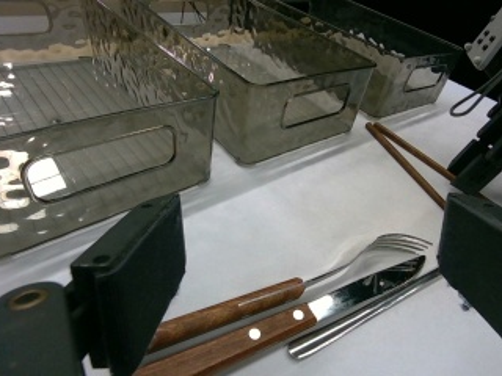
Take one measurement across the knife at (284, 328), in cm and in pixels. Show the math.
Physical size ≈ 1.4 cm
Opposite edges: (278, 313), (288, 338)
Size in the image = sqrt((288 - 278)^2 + (338 - 313)^2) = 27 px
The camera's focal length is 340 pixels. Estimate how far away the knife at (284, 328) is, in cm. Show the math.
Depth = focal length * physical size / size in the image = 340 * 1.4 / 27 = 17.6 cm
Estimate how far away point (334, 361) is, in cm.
18.3
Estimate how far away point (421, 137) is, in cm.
40.0
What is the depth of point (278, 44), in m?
0.429
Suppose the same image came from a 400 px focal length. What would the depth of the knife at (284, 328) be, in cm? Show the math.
Depth = focal length * physical size / size in the image = 400 * 1.4 / 27 = 20.7 cm
